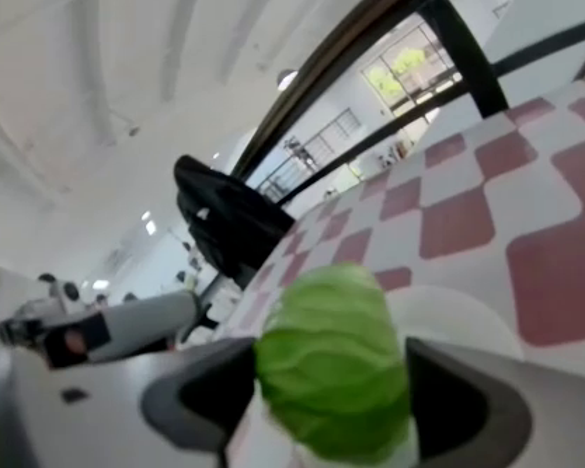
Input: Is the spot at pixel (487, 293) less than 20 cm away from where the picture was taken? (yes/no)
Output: yes
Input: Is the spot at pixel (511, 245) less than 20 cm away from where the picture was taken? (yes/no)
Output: yes
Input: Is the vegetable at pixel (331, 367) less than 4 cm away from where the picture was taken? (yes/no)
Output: no
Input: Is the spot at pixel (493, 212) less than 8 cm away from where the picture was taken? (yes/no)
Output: no
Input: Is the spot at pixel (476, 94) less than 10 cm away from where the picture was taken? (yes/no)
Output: no
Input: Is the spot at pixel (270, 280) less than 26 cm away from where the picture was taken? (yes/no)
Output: no
